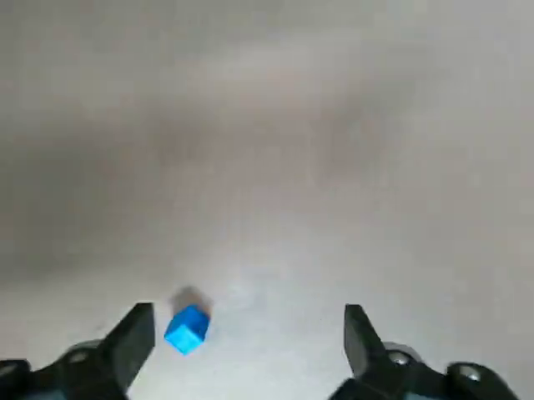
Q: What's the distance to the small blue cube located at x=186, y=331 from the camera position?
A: 21.5 cm from the camera.
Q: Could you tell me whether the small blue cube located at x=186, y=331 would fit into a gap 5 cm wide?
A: Yes
